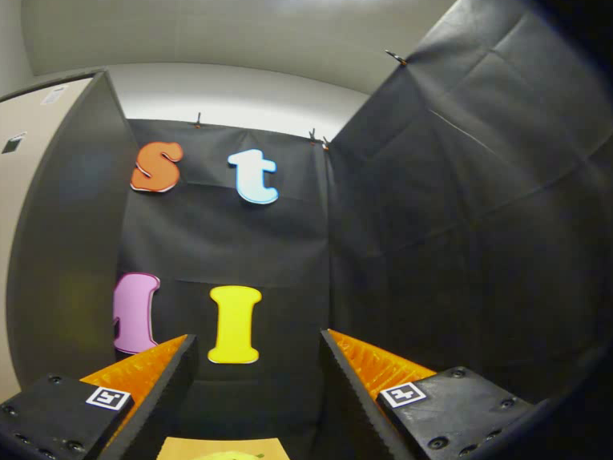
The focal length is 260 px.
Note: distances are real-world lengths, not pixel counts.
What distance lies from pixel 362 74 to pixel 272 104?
809 mm

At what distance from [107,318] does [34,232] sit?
31.1cm

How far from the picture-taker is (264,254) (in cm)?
81.7

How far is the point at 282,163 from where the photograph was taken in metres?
0.967

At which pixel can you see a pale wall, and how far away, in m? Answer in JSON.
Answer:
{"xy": [235, 96], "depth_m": 1.125}

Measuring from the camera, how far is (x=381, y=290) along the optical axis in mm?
657

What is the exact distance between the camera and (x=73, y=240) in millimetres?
276

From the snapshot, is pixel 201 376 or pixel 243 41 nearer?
pixel 201 376

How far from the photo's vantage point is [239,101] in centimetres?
111.9

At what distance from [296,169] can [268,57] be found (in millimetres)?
1027

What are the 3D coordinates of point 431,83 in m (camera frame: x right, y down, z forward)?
(0.350, -0.409, 0.510)

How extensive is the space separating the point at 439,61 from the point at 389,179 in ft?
1.360

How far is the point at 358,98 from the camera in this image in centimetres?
156.7

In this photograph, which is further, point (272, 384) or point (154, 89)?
point (154, 89)

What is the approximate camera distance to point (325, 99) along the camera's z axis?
4.540ft

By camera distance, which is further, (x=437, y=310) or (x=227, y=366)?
(x=227, y=366)

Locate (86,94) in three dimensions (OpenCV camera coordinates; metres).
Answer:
(-0.333, -0.245, 0.237)

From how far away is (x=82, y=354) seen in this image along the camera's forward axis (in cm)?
25.9
